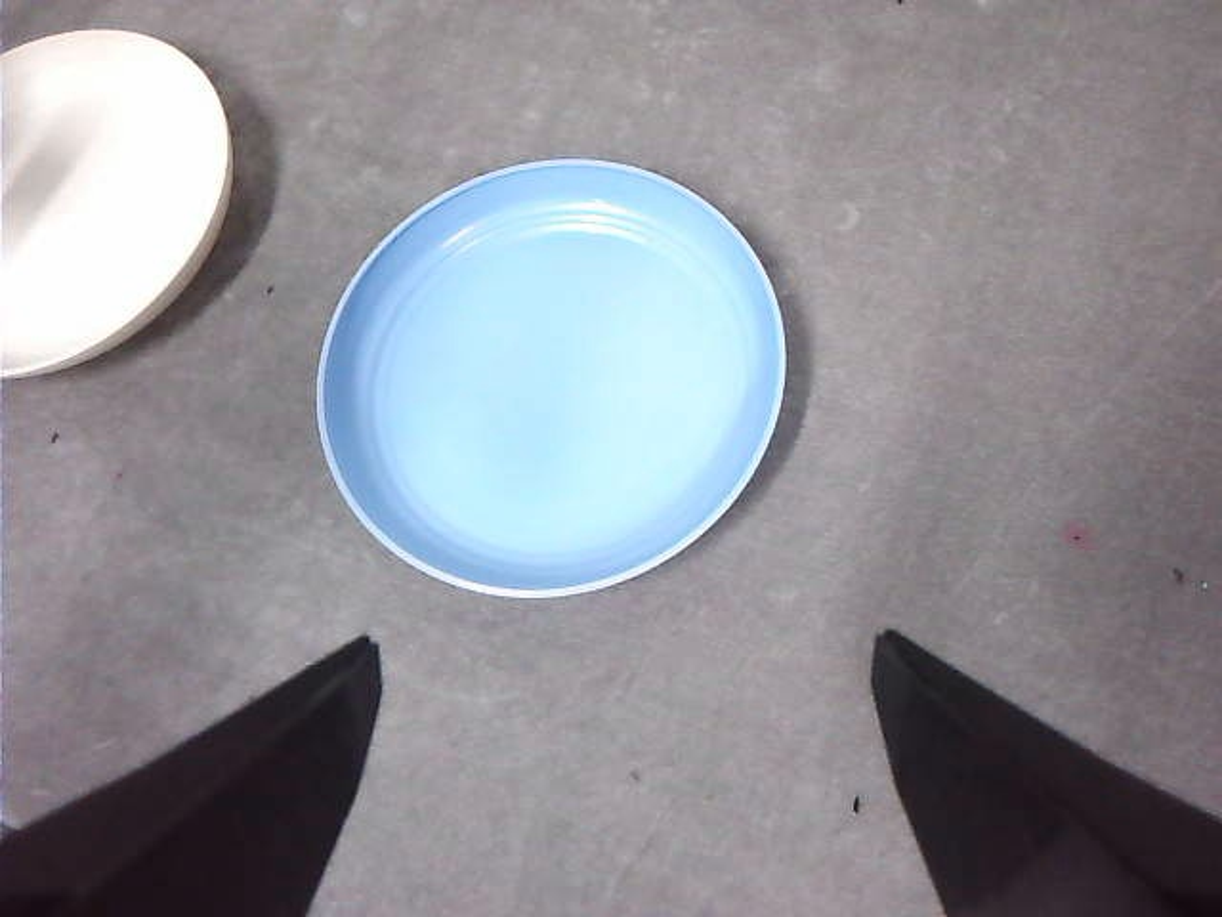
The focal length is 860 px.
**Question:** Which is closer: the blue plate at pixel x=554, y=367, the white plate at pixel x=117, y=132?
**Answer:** the blue plate

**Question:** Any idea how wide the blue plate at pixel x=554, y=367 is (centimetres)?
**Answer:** 19.6 centimetres

